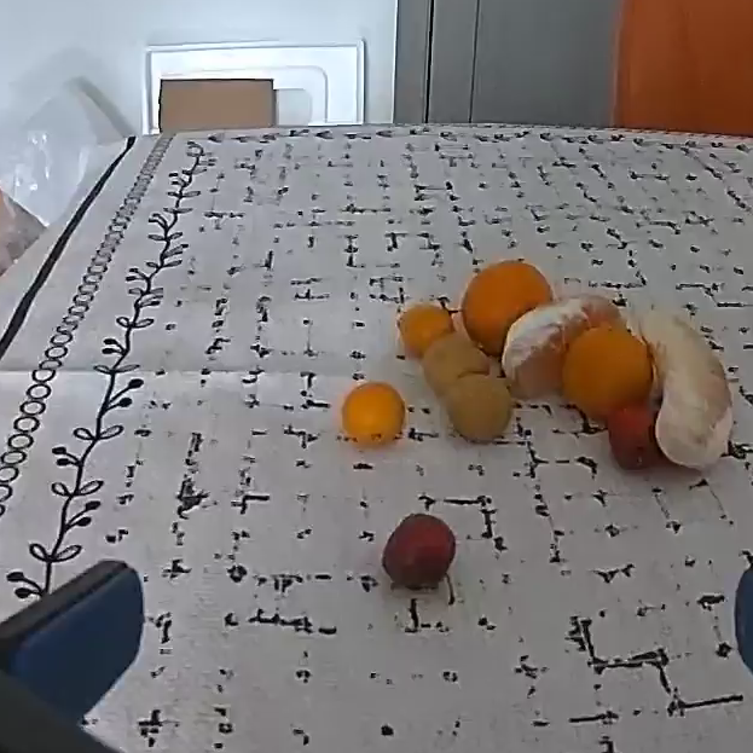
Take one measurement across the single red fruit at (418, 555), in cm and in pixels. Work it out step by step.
Actual size ~ 2.5 cm
Opposite edges: (404, 589), (434, 517)
Apparent size = sqrt((434 - 404)**2 + (589 - 517)**2) = 78 px
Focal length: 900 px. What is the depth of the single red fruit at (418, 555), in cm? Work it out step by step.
Depth = focal length * actual size / apparent size = 900 * 2.5 / 78 = 28.8 cm
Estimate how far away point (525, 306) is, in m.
0.397
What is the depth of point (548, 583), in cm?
29.3
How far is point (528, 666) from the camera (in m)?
0.262
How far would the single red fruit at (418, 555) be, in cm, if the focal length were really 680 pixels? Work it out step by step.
Depth = focal length * actual size / apparent size = 680 * 2.5 / 78 = 21.8 cm
